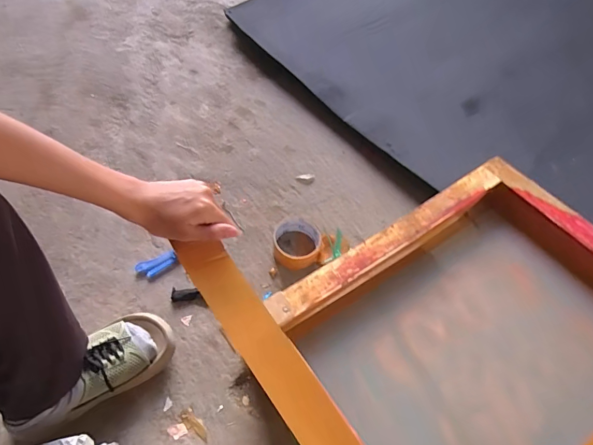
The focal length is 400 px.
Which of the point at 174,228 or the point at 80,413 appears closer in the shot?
the point at 174,228

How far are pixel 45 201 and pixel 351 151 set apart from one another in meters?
0.72

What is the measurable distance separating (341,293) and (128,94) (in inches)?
28.45

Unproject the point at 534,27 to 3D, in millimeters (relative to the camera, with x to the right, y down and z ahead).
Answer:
(767, -642, 1440)

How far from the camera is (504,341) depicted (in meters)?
0.60

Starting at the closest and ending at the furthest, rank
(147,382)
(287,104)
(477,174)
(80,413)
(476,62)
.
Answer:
(80,413) → (147,382) → (477,174) → (287,104) → (476,62)

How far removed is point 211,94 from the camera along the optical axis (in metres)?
1.06

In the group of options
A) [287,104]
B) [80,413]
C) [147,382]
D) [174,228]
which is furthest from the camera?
[287,104]

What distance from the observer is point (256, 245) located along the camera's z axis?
80.8 cm

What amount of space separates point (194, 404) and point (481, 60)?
123.5 cm

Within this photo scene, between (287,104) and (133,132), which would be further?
(287,104)

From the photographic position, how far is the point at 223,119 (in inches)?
39.86

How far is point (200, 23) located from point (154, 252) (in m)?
0.85

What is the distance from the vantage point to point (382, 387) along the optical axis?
0.53 meters

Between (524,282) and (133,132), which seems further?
(133,132)

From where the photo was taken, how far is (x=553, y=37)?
142.6 centimetres

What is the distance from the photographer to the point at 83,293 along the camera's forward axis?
657 millimetres

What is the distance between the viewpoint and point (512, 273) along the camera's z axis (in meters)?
0.68

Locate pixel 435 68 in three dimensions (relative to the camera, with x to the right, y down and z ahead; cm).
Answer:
(38.2, -43.6, 119.9)

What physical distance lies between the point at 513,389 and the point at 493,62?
1.05 m

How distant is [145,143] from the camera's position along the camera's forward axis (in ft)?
2.85

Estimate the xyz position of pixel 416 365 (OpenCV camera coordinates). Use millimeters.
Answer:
(158, 195, 562)

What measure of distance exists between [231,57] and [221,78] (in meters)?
0.11
